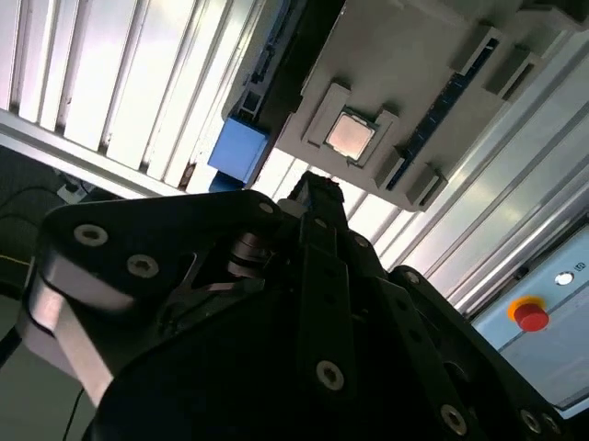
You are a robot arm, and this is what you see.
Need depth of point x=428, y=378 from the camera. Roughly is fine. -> 7 cm.
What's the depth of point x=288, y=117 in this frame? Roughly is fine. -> 17 cm.
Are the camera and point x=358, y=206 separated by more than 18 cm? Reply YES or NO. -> YES.
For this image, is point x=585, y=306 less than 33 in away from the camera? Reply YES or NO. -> YES.
